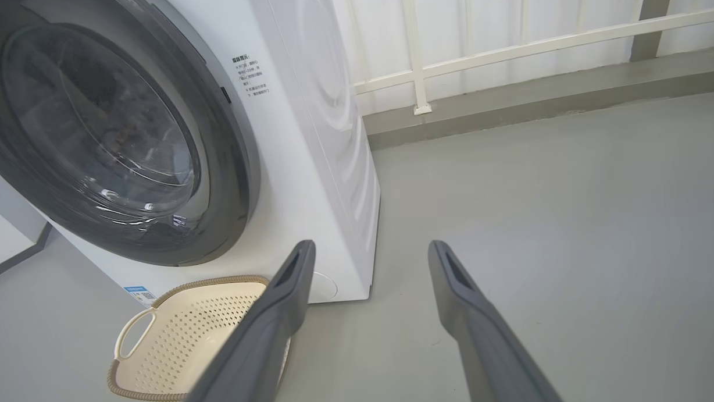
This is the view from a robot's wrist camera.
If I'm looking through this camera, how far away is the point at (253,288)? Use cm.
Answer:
Approx. 55.2 centimeters
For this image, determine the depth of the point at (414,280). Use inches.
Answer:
Approx. 22.9 inches
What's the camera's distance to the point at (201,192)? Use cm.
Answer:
Approx. 40.8 centimeters
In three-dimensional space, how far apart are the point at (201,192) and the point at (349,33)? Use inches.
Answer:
Approx. 33.3 inches
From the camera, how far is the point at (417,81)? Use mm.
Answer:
Approx. 1037 millimeters
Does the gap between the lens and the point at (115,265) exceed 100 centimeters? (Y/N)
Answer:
N
